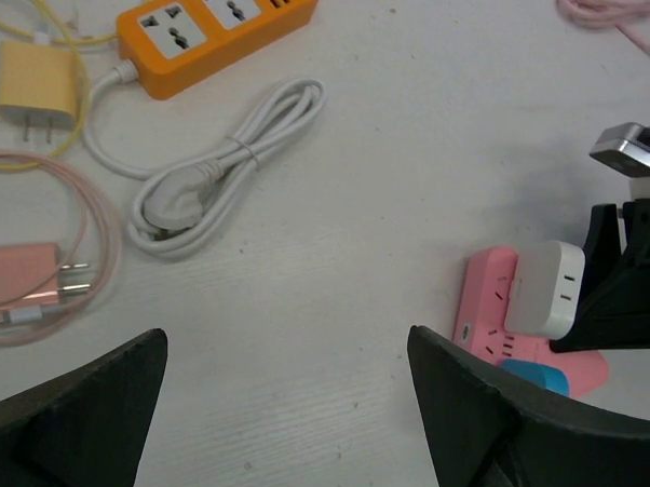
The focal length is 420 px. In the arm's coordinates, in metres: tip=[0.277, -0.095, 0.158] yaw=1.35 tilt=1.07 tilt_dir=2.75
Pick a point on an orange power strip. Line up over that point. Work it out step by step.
Orange power strip: at (178, 42)
Spot straight below the gripper: (232, 341)
Error right in the image ≈ -0.048 m
Error up in the image ≈ 0.196 m
Image right, in the arm's axes = (cos(yaw), sin(yaw)) = (cos(1.35), sin(1.35)) = (0.219, 0.976)
Image up, in the arm's axes = (-sin(yaw), cos(yaw)) = (-0.976, 0.219)
Move = error right × image right + error up × image up = -0.048 × (0.219, 0.976) + 0.196 × (-0.976, 0.219) = (-0.202, -0.004) m
Target = tip + move = (0.277, -0.095) + (-0.202, -0.004) = (0.075, -0.099) m
Distance to move = √((-0.202)² + (-0.004)²) = 0.202 m
Lined up to begin with (within 0.02 m)? 0.202 ≥ 0.02, so no
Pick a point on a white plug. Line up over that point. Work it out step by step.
White plug: at (545, 286)
Spot straight below the gripper: (232, 341)
Error right in the image ≈ 0.202 m
Error up in the image ≈ 0.035 m
Image right, in the arm's axes = (cos(yaw), sin(yaw)) = (cos(1.35), sin(1.35)) = (0.219, 0.976)
Image up, in the arm's axes = (-sin(yaw), cos(yaw)) = (-0.976, 0.219)
Move = error right × image right + error up × image up = 0.202 × (0.219, 0.976) + 0.035 × (-0.976, 0.219) = (0.010, 0.205) m
Target = tip + move = (0.277, -0.095) + (0.010, 0.205) = (0.287, 0.110) m
Distance to move = √(0.010² + 0.205²) = 0.205 m
Lined up to begin with (within 0.02 m)? 0.205 ≥ 0.02, so no
